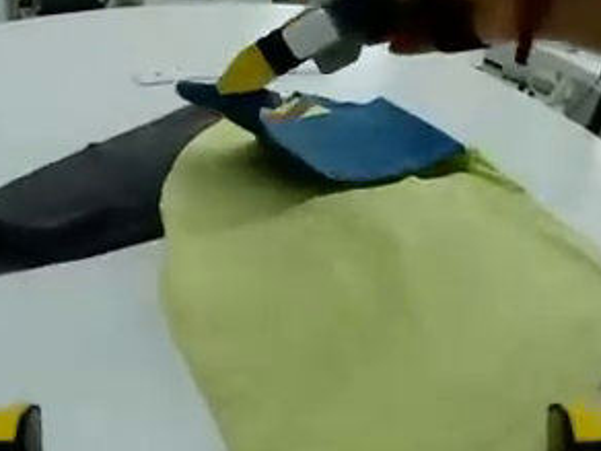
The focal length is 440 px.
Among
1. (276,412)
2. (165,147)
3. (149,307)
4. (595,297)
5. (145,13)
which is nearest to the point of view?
(276,412)

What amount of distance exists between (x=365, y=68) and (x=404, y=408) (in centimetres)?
60.8

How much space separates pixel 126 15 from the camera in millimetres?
858

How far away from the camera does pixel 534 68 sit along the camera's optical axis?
278.9 cm

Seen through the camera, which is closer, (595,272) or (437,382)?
(437,382)

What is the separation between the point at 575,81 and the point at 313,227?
8.104 feet

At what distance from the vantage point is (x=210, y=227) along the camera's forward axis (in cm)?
28.8

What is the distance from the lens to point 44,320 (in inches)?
8.11

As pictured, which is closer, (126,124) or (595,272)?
(595,272)

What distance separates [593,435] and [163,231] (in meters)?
0.27

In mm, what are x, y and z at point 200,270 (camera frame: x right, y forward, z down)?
(-60, 255, 27)

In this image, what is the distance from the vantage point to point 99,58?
57.6cm

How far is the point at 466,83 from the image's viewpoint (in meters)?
0.74

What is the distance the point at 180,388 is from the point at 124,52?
58.7 centimetres

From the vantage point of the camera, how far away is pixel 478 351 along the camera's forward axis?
0.23 meters

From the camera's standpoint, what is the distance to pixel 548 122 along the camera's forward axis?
0.67 meters

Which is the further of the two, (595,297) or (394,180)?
(394,180)

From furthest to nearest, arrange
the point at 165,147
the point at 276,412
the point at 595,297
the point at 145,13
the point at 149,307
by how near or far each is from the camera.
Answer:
1. the point at 145,13
2. the point at 165,147
3. the point at 595,297
4. the point at 149,307
5. the point at 276,412

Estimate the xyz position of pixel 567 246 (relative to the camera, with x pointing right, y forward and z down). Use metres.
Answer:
(0.245, 0.346, 0.018)

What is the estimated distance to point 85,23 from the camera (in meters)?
0.77

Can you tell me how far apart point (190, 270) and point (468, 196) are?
26.2 cm

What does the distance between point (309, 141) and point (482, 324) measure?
9.23 inches

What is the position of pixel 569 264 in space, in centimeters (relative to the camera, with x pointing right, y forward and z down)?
(23.1, 32.2, 3.3)
